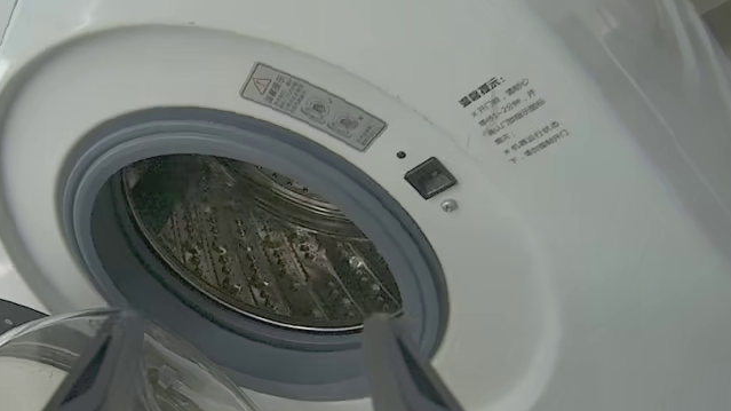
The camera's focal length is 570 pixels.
- the depth at the point at (541,124)?
- approx. 281 millimetres
- Distance between the machine located at (646,284) and the point at (191,20) please
- approx. 273 millimetres
- Say the depth of the point at (191,20).
- approx. 276 millimetres
- Estimate how far from the lens the machine located at (646,284) is.
- approx. 336 millimetres
